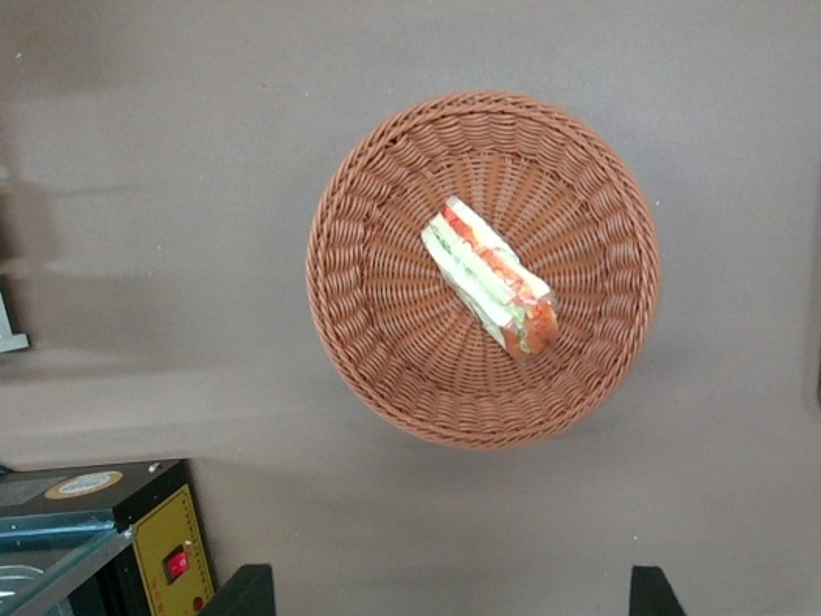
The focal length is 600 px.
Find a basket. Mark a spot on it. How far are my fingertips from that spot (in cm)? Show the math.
Where the fingertips would meet: at (457, 574), depth ~ 16.3 cm
Basket: at (540, 178), depth ~ 52.1 cm
Forward = object depth - fingertip depth = 52.1 - 16.3 = 35.8 cm
Right of the fingertips ~ 4.5 cm
Down from the fingertips ~ -22.8 cm
Distance = sqrt(forward**2 + right**2 + down**2) = sqrt(35.8**2 + 4.5**2 + (-22.8)**2) = 42.7 cm
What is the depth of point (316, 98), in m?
0.521
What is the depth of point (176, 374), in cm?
58.2
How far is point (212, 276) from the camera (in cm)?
55.9
